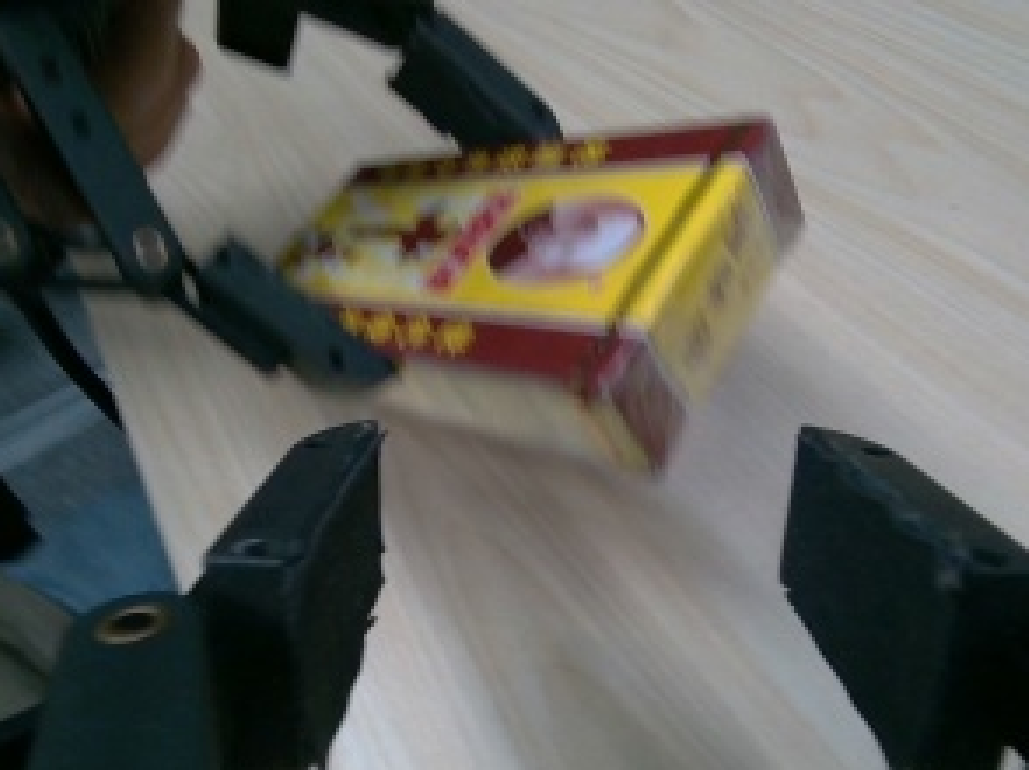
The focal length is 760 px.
> I'd like to know the width of the box.
approx. 75 millimeters
> depth from camera for the box
approx. 127 millimeters
